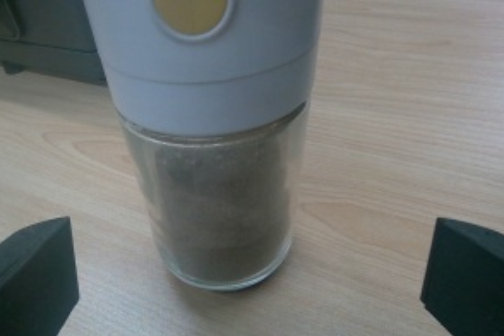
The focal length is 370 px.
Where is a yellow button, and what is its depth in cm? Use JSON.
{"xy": [194, 19], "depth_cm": 6.6}
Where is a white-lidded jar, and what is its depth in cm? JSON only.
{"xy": [210, 59], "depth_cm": 7.1}
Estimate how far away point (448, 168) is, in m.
0.177
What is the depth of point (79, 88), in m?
0.267
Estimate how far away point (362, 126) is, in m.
0.207
